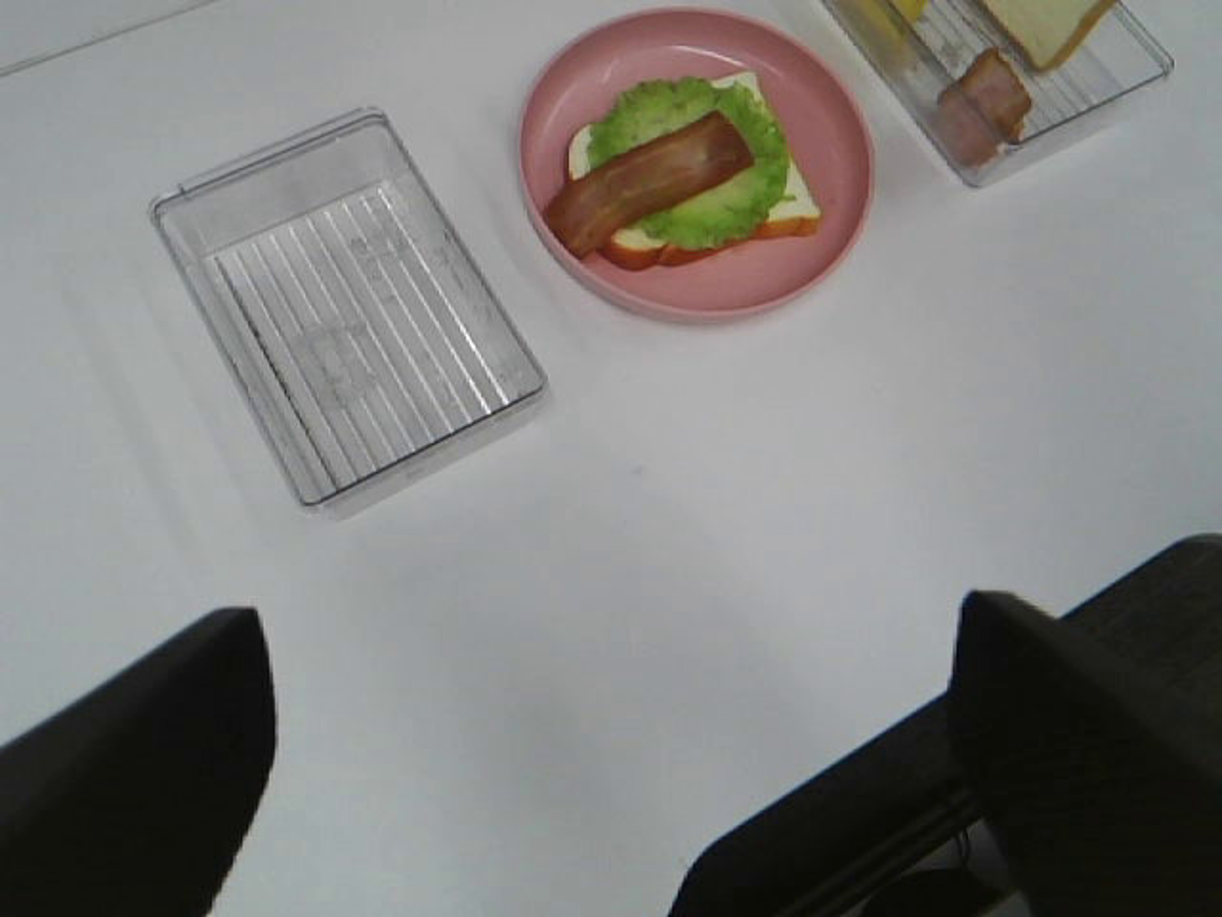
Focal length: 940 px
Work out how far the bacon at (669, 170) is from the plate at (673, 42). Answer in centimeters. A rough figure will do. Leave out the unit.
11
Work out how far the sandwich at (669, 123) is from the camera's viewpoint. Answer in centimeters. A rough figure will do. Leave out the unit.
55
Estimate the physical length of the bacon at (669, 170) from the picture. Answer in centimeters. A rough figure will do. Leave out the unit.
12
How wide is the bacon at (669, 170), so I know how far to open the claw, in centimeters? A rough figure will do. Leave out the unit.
4
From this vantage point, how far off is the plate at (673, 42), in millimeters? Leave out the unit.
586
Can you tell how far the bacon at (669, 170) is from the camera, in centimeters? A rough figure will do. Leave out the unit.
53
